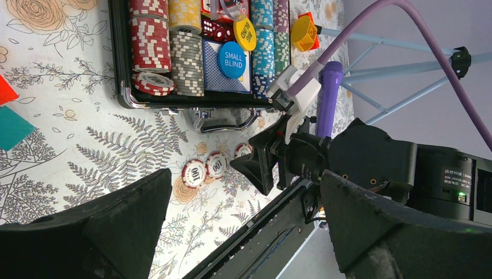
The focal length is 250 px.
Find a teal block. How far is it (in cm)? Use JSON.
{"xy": [15, 128], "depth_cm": 18.9}
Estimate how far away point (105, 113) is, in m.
0.26
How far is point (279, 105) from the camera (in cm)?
26.2
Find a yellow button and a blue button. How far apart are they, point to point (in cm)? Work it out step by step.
Yellow button: at (245, 33), depth ≈ 35.5 cm
Blue button: at (231, 52), depth ≈ 34.1 cm
Difference across the image ≈ 3.8 cm
Depth difference = 35.5 - 34.1 = 1.4 cm
Straight-line distance = √(difference across the image² + depth difference²) = √(3.8² + 1.4²) = 4.0 cm
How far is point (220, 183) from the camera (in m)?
0.38
